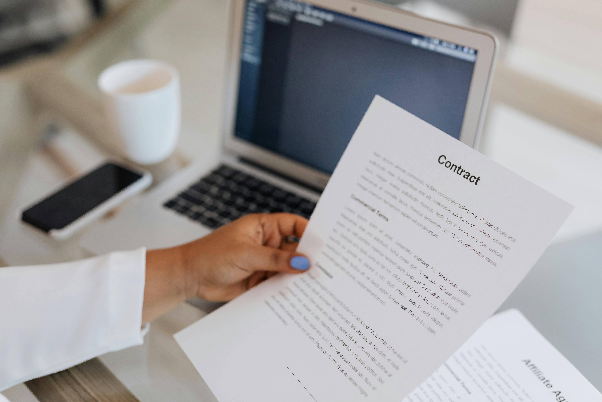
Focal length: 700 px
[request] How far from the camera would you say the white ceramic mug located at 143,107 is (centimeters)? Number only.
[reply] 70.3
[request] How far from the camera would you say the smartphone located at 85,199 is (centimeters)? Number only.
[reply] 69.2
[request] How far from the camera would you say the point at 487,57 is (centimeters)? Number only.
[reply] 55.9
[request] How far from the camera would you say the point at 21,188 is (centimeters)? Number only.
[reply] 71.4
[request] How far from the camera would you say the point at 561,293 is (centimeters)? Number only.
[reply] 61.5
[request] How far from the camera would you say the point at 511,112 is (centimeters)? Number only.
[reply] 87.9
